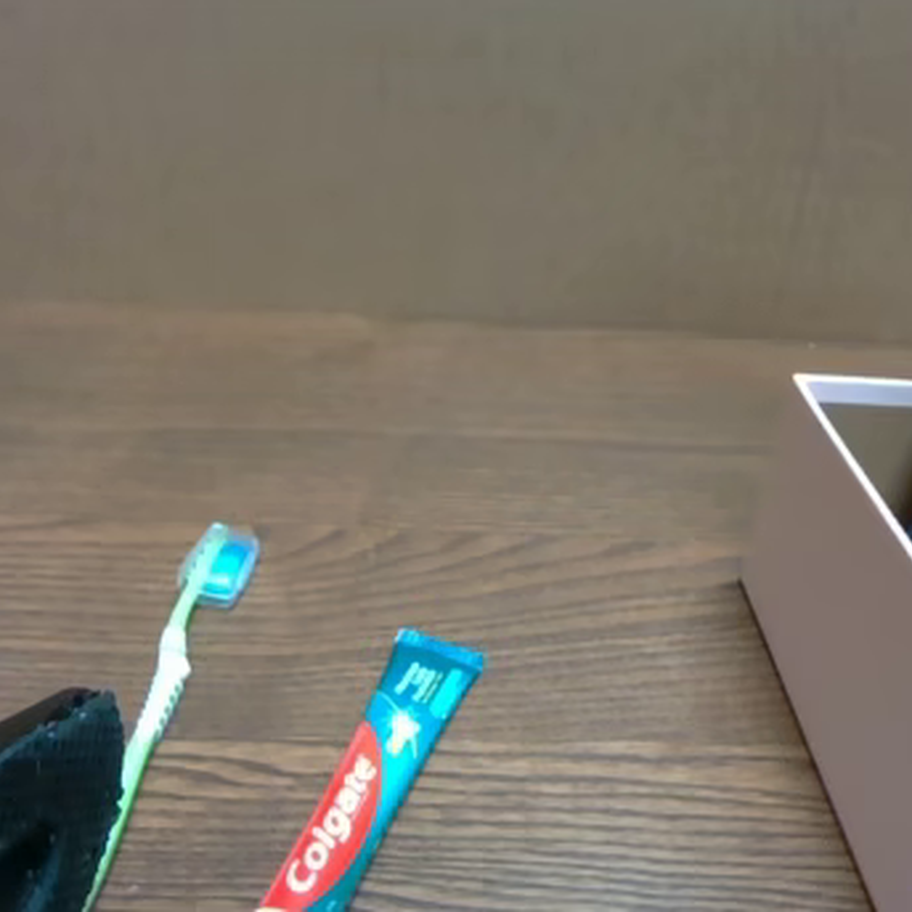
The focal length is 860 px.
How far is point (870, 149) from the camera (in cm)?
56.5
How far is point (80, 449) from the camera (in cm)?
43.8
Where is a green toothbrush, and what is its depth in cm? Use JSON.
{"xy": [216, 571], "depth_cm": 35.3}
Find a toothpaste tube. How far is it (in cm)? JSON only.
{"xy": [433, 669], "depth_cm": 31.5}
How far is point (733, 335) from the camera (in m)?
0.63
